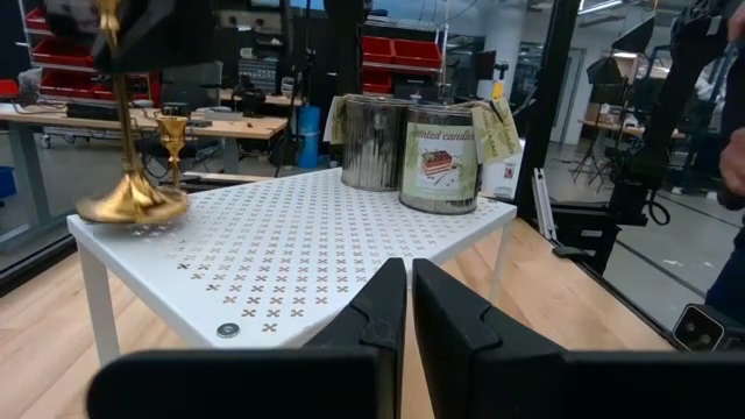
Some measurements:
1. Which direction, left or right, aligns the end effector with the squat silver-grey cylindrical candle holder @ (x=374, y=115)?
Left.
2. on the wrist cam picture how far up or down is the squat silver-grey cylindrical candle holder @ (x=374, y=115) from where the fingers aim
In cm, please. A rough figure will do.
Up by 2 centimeters.
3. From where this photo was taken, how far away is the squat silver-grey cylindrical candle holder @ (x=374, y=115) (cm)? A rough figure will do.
~37 centimeters.
